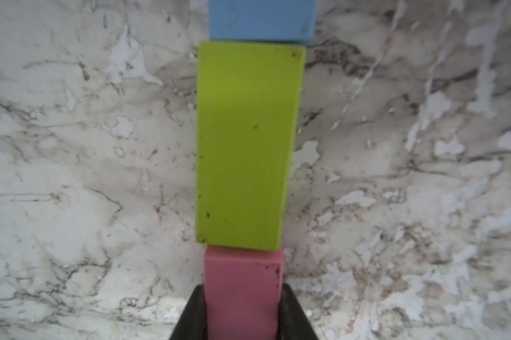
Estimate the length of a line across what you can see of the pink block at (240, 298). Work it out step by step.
Real span ~ 2.7 cm
Edges: (205, 296), (278, 301)
Span in pixels = sqrt((278 - 205)**2 + (301 - 296)**2) = 73 px
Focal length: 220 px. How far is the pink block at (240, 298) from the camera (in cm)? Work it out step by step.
Distance = focal length * real span / span in pixels = 220 * 2.7 / 73 = 8.1 cm
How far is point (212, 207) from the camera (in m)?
0.07
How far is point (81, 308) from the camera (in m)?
0.11
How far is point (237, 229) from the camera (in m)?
0.07
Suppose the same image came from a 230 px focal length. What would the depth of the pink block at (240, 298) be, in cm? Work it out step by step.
Distance = focal length * real span / span in pixels = 230 * 2.7 / 73 = 8.5 cm
